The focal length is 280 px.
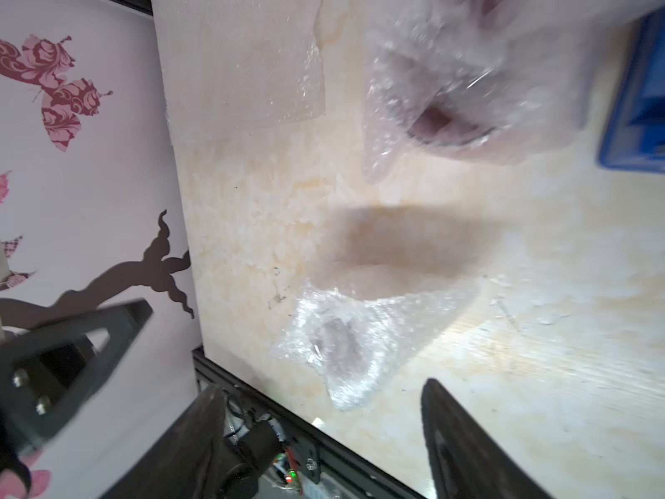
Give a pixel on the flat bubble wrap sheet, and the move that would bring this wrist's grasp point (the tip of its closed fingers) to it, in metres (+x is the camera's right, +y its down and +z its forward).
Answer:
[262,64], offset (-0.093, -0.280, 0.269)

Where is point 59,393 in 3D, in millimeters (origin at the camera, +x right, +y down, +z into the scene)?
(-177, 87, 178)

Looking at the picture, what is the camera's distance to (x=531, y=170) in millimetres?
216

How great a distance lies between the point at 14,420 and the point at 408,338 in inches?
10.25

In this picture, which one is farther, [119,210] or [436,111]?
[119,210]

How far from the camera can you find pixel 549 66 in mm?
127

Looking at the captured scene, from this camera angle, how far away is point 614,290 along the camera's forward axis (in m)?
0.202

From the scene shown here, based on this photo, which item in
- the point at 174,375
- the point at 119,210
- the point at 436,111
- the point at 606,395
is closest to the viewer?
the point at 436,111

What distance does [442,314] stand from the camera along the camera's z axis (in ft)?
0.729

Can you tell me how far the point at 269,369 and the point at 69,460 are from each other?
1.364 feet

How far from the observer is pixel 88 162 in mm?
503

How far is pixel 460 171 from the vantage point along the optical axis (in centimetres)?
24.6

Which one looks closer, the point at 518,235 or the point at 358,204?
the point at 518,235

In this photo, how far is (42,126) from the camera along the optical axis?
1.478 feet

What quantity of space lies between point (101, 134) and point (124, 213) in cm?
14.2

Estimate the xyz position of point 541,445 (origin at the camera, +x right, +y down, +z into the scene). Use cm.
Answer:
(17.8, 15.6, 24.9)

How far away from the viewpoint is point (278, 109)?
362 mm

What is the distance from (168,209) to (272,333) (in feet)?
1.241
